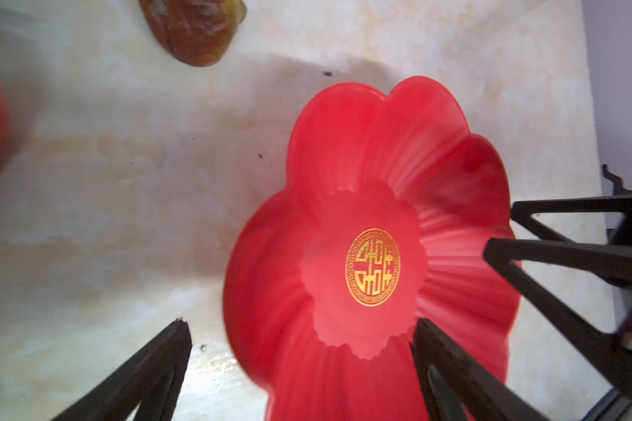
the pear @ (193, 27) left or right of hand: left
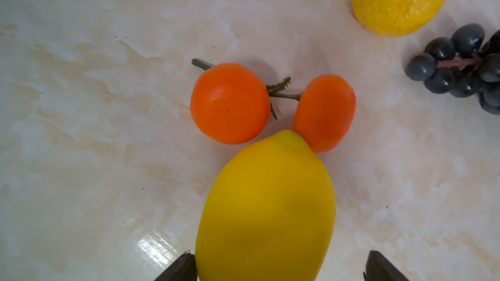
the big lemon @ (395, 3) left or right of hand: right
